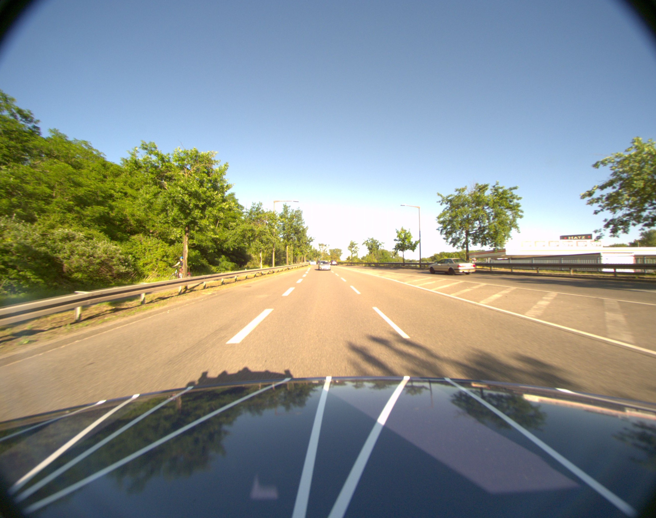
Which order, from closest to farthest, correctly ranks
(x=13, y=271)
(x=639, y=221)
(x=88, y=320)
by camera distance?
(x=88, y=320) → (x=13, y=271) → (x=639, y=221)

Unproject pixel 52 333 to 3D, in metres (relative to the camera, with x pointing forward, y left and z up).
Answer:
(5.36, 6.45, -1.67)

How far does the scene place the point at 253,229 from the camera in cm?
1942

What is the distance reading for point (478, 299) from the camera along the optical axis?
855 centimetres

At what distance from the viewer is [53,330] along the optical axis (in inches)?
217

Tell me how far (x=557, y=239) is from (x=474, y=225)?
44.7 feet

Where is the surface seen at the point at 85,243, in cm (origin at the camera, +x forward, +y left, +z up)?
(1097, 1162, 86)

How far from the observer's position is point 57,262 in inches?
402

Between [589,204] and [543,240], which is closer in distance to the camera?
[589,204]

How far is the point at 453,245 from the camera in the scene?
2708cm

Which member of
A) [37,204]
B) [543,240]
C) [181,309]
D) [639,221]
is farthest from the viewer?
[543,240]

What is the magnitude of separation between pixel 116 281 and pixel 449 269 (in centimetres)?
2252

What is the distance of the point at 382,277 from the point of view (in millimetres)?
19490

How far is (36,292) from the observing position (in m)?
9.46

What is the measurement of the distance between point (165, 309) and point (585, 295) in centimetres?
1523

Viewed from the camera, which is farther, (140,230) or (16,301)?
(140,230)

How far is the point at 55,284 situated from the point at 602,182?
1122 inches

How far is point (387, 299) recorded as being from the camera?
9320 millimetres

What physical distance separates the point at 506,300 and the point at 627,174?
10.6 metres

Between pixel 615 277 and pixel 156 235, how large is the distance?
30.8 metres

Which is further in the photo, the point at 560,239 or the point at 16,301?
the point at 560,239

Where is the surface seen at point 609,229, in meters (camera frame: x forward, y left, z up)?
(13.33, -16.20, 1.89)

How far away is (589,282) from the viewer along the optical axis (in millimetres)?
12134
